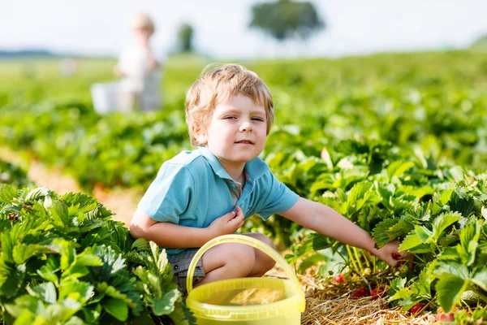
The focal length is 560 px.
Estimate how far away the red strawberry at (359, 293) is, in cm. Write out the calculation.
Edge pixels: (351, 295), (370, 292)
True size ≈ 9.8 cm
Apparent size = sqrt((370 - 351)^2 + (295 - 292)^2) = 19 px
Distance = focal length * true size / apparent size = 560 * 9.8 / 19 = 288.8 cm
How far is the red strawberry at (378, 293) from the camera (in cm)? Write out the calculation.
Edge pixels: (371, 297), (385, 286)
True size ≈ 9.2 cm
Apparent size = sqrt((385 - 371)^2 + (297 - 286)^2) = 18 px
Distance = focal length * true size / apparent size = 560 * 9.2 / 18 = 286.2 cm
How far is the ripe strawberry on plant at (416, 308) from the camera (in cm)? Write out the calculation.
Edge pixels: (410, 313), (424, 303)
True size ≈ 7.5 cm
Apparent size = sqrt((424 - 410)^2 + (313 - 303)^2) = 17 px
Distance = focal length * true size / apparent size = 560 * 7.5 / 17 = 247.1 cm
